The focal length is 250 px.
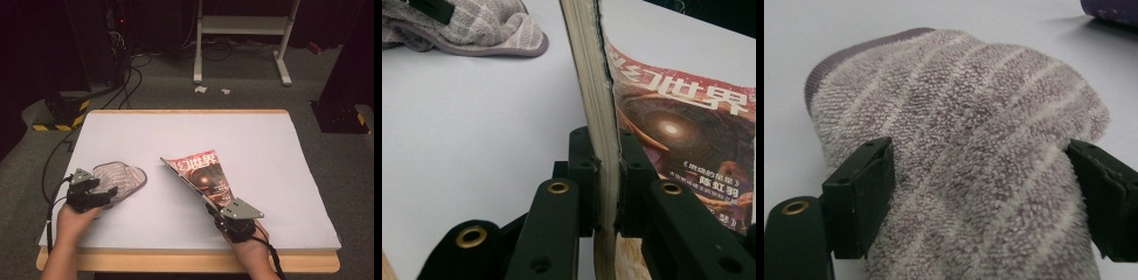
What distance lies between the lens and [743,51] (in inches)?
13.42

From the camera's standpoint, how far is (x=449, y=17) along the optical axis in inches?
11.07

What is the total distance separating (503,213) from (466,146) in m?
0.07

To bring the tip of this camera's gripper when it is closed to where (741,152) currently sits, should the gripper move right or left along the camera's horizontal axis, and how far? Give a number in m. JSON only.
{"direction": "right", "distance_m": 0.128}

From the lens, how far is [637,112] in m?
0.23

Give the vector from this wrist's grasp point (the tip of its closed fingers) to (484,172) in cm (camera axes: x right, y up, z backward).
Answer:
(-7.3, -1.6, -7.1)

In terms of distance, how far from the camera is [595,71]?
0.07 meters

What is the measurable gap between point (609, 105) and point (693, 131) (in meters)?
0.16

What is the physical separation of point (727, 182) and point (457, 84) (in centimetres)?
25.3

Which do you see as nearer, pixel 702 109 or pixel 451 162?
pixel 451 162

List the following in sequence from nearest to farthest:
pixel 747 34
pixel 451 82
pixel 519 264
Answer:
pixel 519 264 → pixel 451 82 → pixel 747 34

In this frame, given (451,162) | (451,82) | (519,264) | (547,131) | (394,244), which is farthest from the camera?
(451,82)

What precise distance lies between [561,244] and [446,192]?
0.464 ft

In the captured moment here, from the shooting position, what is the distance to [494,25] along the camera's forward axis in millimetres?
296

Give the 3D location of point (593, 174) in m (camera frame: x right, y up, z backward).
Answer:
(0.008, -0.011, -0.079)

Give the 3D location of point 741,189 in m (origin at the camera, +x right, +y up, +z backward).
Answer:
(0.125, -0.036, -0.177)

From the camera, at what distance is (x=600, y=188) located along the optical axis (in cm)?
8.4

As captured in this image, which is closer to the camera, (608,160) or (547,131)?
(608,160)

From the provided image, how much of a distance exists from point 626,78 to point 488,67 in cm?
15.0

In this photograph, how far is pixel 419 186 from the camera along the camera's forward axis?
6.79 inches

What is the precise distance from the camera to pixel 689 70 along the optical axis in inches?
11.65

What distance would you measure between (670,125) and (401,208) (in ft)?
0.68

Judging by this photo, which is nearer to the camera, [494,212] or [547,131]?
[494,212]

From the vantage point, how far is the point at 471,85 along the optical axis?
0.26m

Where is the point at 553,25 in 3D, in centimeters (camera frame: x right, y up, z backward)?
(-2.2, 16.6, -36.7)

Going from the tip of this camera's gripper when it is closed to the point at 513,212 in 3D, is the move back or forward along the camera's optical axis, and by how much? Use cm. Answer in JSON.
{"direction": "forward", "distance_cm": 4.9}

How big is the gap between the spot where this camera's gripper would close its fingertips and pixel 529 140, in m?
0.10
